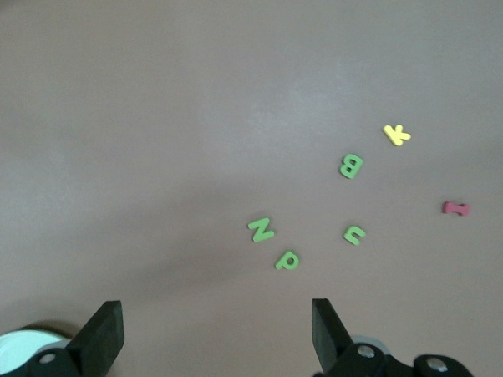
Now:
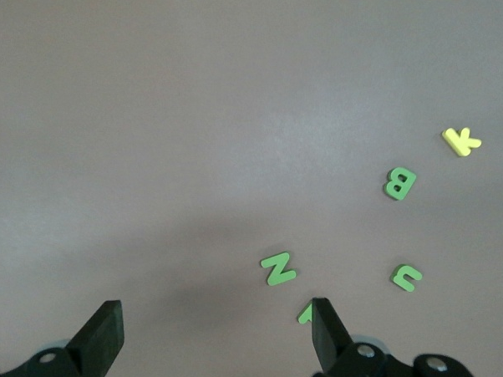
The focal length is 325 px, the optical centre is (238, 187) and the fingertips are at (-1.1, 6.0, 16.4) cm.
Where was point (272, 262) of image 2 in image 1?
[256, 225]
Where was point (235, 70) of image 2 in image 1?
[227, 76]
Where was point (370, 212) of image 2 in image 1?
[329, 187]
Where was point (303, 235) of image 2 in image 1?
[280, 204]
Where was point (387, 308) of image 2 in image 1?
[340, 257]
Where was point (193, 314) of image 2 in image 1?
[195, 265]
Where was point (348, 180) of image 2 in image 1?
[313, 163]
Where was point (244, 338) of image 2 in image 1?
[235, 281]
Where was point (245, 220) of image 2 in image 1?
[235, 193]
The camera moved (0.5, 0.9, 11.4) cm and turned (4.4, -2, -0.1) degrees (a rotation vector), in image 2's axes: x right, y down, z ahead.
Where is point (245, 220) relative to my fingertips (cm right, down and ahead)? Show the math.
Match in image 1: (235, 193)
Lens distortion: small
Corrected for the turn = (235, 193) rotated by (-4.4, 2, 0.1) degrees = (246, 218)
Parallax in y = 218 - 220 = -2 px, too small to triangulate
Depth ≈ 35.2 cm
Right of the camera = (x - centre x) * depth / focal length = (245 - 238) * 35.2 / 325 = 0.8 cm
Down from the camera = (y - centre y) * depth / focal length = (220 - 187) * 35.2 / 325 = 3.6 cm
From the fingertips = (right, down, depth) - fingertips = (0.8, 3.6, 35.2) - (-1.1, 6.0, 16.4) = (1.9, -2.4, 18.8) cm
Between the fingers? no
